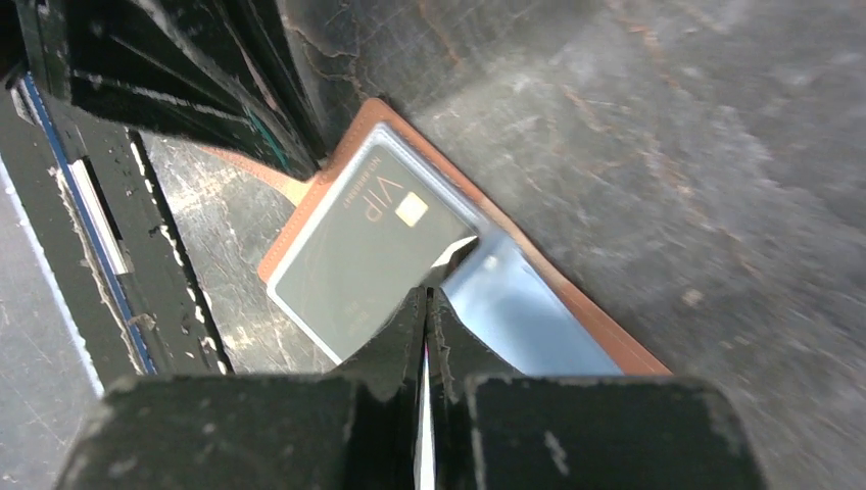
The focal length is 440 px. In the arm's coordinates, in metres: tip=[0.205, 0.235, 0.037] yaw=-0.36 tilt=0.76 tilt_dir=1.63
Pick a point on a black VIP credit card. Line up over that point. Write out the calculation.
Black VIP credit card: at (386, 232)
Going straight down, the gripper lands at: (443, 281)
Gap right in the picture ≈ -0.022 m
Gap up in the picture ≈ 0.017 m
Picture right, in the arm's axes = (cos(yaw), sin(yaw)) = (cos(-0.36), sin(-0.36)) = (0.936, -0.352)
Picture up, in the arm's axes = (-sin(yaw), cos(yaw)) = (0.352, 0.936)
Move = gap right × picture right + gap up × picture up = -0.022 × (0.936, -0.352) + 0.017 × (0.352, 0.936) = (-0.015, 0.024) m
Target = tip + move = (0.205, 0.235) + (-0.015, 0.024) = (0.190, 0.259) m
Length of the move = √((-0.015)² + 0.024²) = 0.028 m
Lined up already (within 0.02 m)? 0.028 ≥ 0.02, so no
